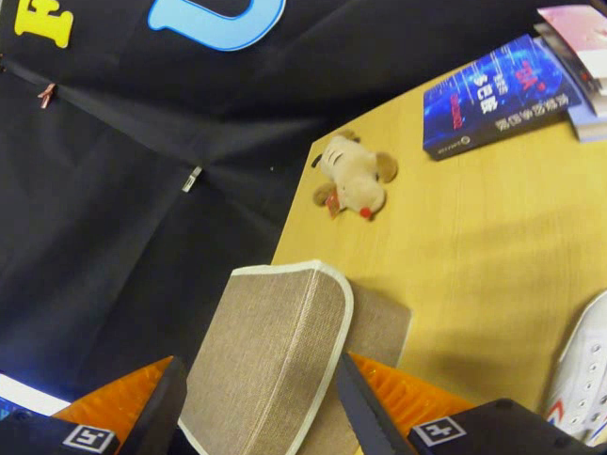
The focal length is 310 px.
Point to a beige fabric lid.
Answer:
(269, 330)

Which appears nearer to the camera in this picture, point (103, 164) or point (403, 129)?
point (403, 129)

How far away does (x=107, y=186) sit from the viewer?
89.8 cm

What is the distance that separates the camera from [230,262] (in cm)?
104.3

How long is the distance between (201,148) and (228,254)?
1.469ft

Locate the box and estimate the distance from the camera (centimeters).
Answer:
(382, 325), 31.9 centimeters

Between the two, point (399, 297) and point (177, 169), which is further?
point (177, 169)

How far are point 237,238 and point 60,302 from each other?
669 millimetres

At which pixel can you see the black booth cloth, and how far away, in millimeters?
(76, 217), 820 millimeters

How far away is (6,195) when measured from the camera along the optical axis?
69.3 centimetres

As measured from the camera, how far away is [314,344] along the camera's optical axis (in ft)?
0.85

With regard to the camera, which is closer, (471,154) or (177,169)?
(471,154)

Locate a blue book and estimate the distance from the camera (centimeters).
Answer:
(490, 95), 34.5 centimeters

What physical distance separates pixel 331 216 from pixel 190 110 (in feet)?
2.22

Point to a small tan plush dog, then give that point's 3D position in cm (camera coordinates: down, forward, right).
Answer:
[354,175], at (-10.4, 52.8, 9.0)

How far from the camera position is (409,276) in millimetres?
393

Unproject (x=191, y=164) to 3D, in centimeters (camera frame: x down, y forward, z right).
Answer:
(-27.0, 104.8, -40.1)

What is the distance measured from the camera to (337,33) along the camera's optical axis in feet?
1.82

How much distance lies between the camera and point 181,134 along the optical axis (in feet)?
3.25

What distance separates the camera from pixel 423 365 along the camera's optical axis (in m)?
0.30

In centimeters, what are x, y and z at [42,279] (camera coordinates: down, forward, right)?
(18.5, 70.8, -81.8)

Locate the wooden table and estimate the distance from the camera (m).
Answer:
[500,217], 0.324 m

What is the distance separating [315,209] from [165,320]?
632mm
